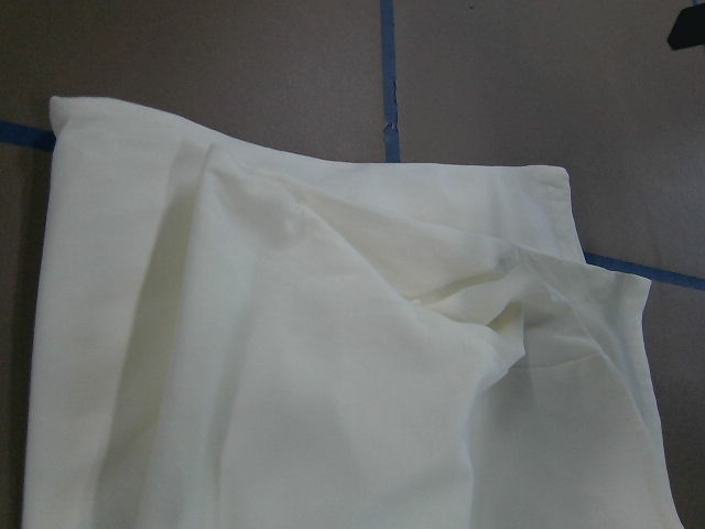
What distance separates point [227, 487] from the camera?
20.0cm
Would point [175, 105] be more than 13cm from the camera in this shot? Answer yes or no.
Yes
How far is point [495, 313] from me, looking through this camera?
29.4cm
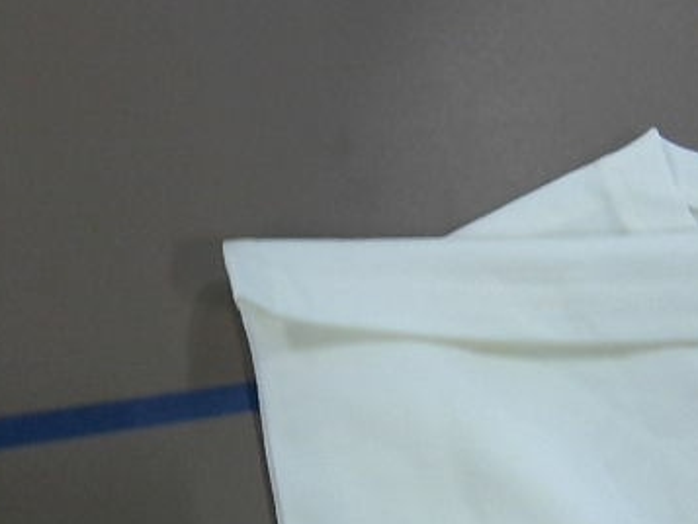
What distance separates point [206, 42] from the camera?
33.4cm
Would point [188, 176] be more than 52cm from the camera in this shot? Answer yes or no.
No
How far is point [487, 163] from me, looking through this camera?
33.2cm
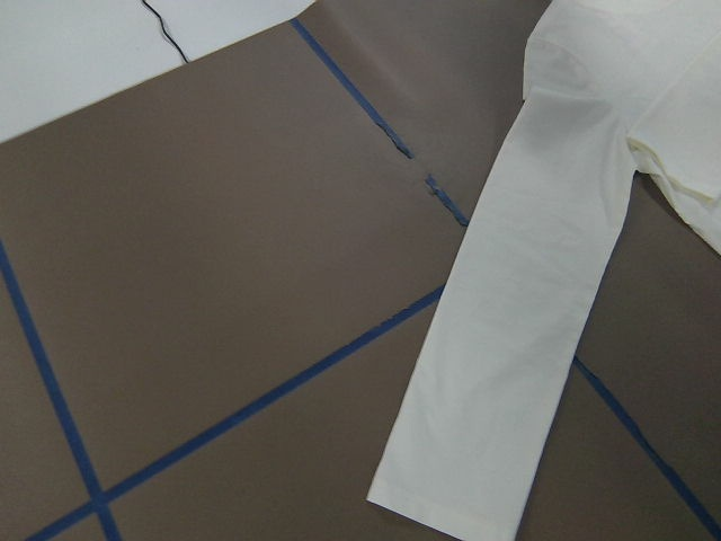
What distance separates point [435, 287] from the camera?
50.3cm
Would point [338, 72] be more than 100cm from the camera in this shot? Answer yes or no.
No
How far is point [437, 366] from me, looking through this camera?
47.1cm
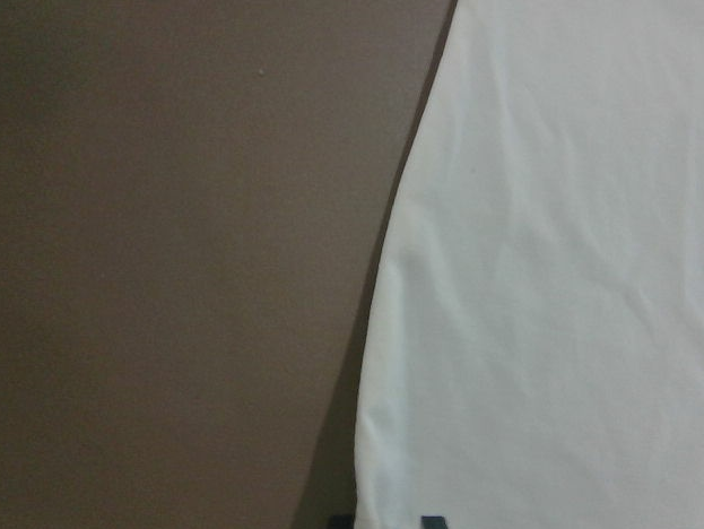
What distance separates point [432, 32] from the camera?
19.6cm
Would point [678, 416] be more than 9cm from the camera in this shot? Answer yes or no.
Yes
How far is point [701, 493] from me, looking through this camera?
19.6cm
